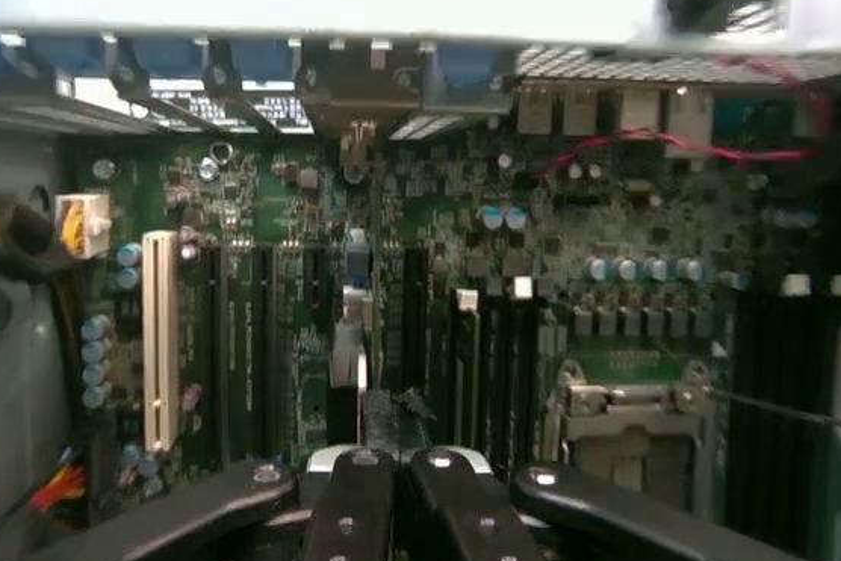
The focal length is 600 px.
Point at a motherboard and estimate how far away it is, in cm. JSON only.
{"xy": [531, 272], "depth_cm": 24.8}
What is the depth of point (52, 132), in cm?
22.0
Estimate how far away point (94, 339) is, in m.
0.24
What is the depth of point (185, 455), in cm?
24.7
